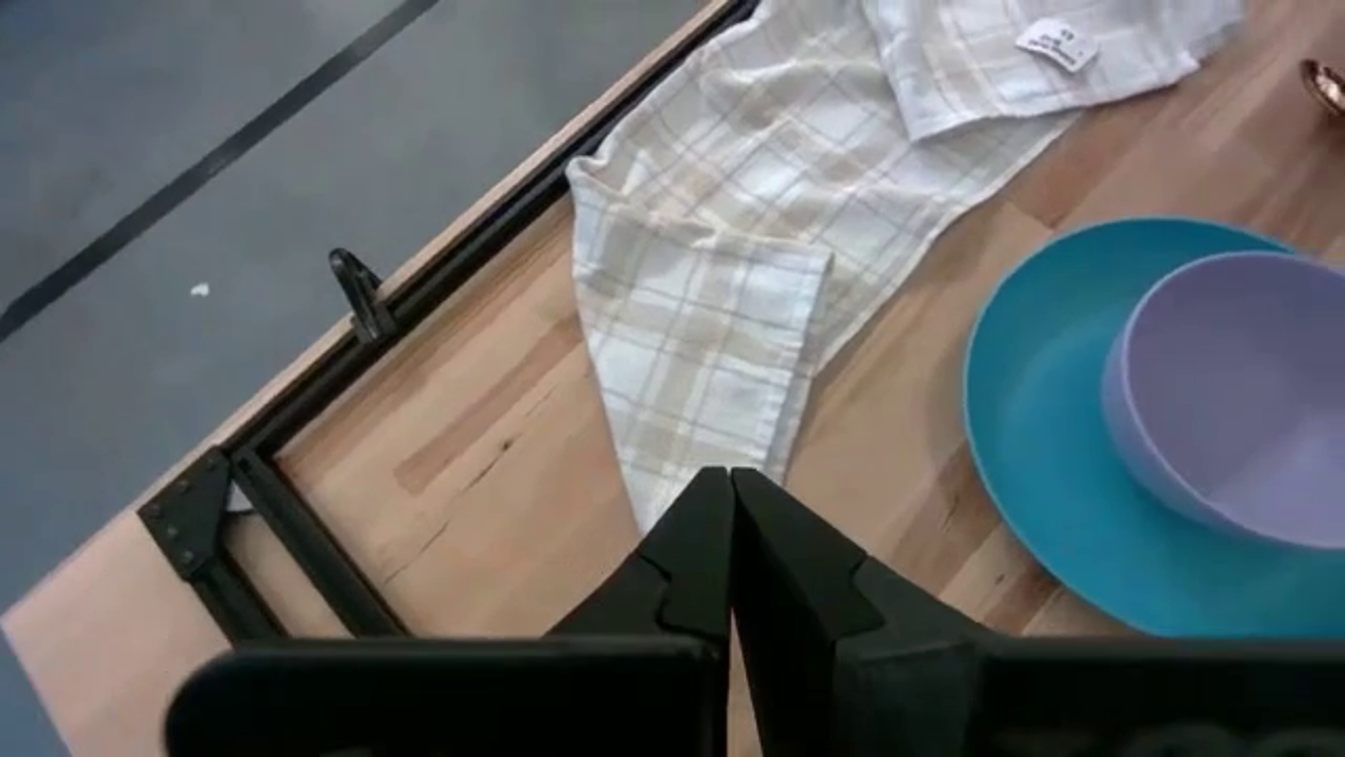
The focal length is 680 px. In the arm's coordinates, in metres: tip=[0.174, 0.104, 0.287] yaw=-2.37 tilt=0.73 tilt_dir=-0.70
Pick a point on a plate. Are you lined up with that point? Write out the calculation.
Plate: pixel (1184, 579)
Where the gripper would land if it went straight down: (746, 611)
Offset right in the picture ≈ 0.240 m
Offset up in the picture ≈ 0.012 m
Picture right, in the arm's axes = (cos(yaw), sin(yaw)) = (cos(-2.37), sin(-2.37)) = (-0.717, -0.697)
Picture up, in the arm's axes = (-sin(yaw), cos(yaw)) = (0.697, -0.717)
Move = offset right × picture right + offset up × picture up = 0.240 × (-0.717, -0.697) + 0.012 × (0.697, -0.717) = (-0.164, -0.176) m
New position = tip + move = (0.174, 0.104) + (-0.164, -0.176) = (0.010, -0.072) m
Distance to move = √((-0.164)² + (-0.176)²) = 0.241 m
Lined up (within 0.02 m)? 0.241 ≥ 0.02, so no
